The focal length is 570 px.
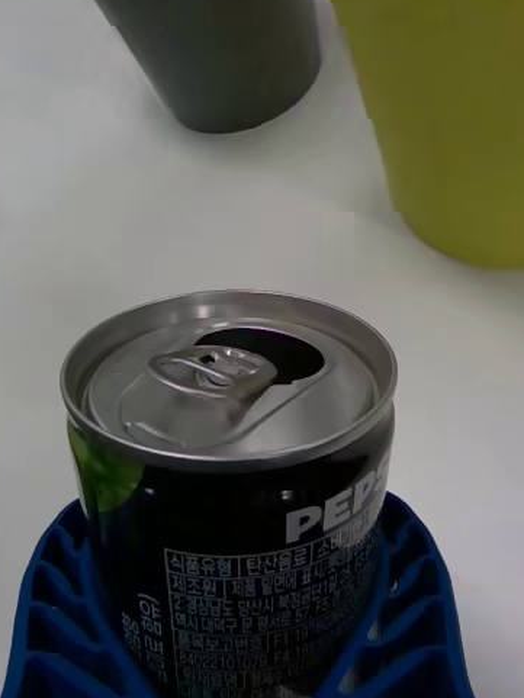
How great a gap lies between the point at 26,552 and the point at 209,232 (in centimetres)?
26.3

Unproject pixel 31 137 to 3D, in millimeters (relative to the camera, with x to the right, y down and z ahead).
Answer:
(-249, -229, 588)

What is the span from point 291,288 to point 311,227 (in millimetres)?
54

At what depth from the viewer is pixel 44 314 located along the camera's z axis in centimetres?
46.1

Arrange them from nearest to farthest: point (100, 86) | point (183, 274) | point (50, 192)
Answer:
1. point (183, 274)
2. point (50, 192)
3. point (100, 86)

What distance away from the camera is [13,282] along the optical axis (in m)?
0.489

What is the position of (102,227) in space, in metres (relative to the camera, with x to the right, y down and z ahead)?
(-0.141, -0.108, 0.491)

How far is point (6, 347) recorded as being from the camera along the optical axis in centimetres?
45.6

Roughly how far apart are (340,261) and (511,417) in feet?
0.496

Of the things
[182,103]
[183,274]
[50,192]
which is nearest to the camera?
[183,274]

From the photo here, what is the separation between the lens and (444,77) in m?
0.241

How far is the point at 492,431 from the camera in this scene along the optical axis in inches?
12.80

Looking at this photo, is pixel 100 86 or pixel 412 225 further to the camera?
pixel 100 86

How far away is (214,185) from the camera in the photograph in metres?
0.475

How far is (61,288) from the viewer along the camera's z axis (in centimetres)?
47.0

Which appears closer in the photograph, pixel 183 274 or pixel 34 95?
pixel 183 274

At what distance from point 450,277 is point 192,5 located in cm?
26.4

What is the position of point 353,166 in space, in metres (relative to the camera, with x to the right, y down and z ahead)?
(0.071, -0.142, 0.438)

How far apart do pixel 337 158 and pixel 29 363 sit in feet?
0.955

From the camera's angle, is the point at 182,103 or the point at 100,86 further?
the point at 100,86

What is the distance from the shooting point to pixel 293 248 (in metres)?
0.420

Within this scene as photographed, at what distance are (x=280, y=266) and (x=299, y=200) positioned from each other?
61 mm

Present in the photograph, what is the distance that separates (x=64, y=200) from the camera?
521mm
